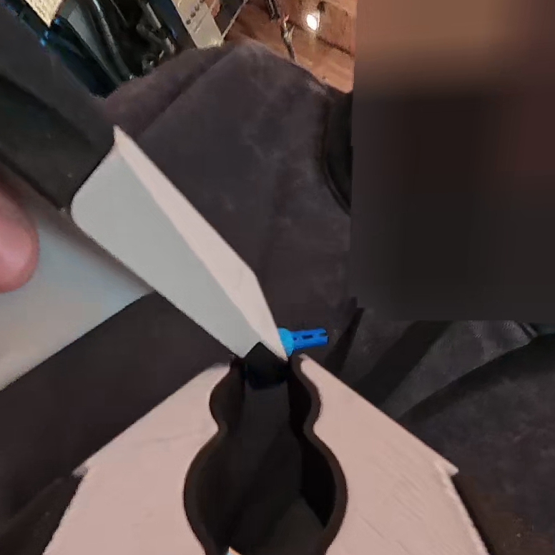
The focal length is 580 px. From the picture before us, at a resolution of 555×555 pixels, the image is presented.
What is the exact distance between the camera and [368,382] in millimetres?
255

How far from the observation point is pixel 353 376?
0.259 meters

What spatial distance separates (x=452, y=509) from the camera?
82 millimetres

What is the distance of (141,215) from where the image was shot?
0.099 meters

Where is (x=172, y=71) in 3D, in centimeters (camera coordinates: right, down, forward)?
(-6.3, -11.5, 39.0)

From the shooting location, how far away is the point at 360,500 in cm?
8.3

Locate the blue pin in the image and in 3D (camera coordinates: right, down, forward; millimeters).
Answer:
[302, 337], at (7, 18, 156)

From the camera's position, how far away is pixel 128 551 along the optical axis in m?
0.073

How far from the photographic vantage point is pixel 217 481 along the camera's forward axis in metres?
0.094

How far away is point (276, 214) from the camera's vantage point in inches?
12.52

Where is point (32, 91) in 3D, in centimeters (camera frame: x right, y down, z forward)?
(-3.3, -2.3, 8.5)
